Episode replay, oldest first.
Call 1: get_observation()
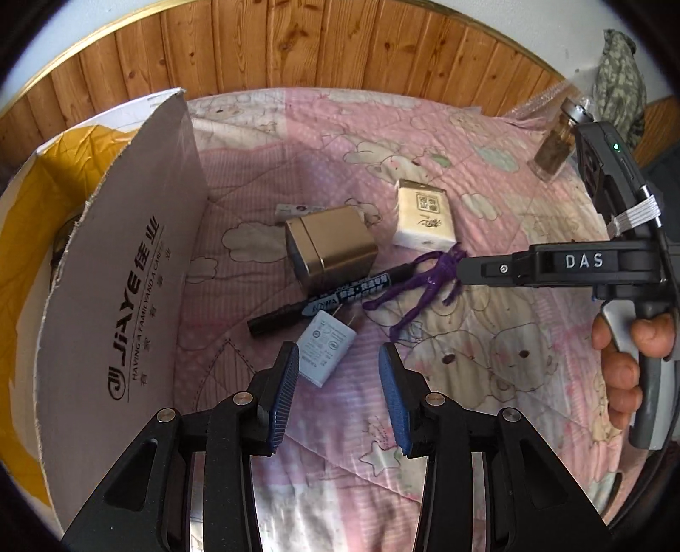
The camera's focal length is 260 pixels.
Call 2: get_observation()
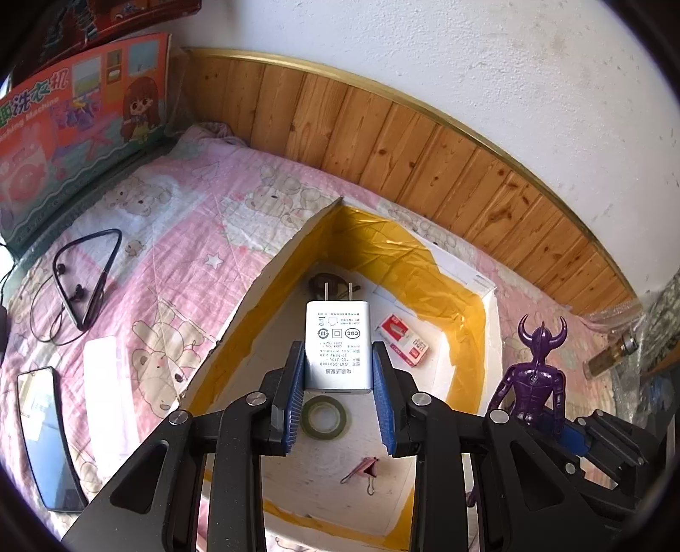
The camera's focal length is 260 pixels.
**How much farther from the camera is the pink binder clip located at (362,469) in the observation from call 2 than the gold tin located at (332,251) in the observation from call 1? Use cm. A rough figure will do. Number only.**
3

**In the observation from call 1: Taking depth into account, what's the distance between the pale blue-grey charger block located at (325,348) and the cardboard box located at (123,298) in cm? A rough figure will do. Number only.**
12

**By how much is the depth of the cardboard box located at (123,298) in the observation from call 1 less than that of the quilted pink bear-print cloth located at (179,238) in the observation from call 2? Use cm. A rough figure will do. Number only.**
23

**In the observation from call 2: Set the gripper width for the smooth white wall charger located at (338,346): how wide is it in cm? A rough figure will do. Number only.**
3

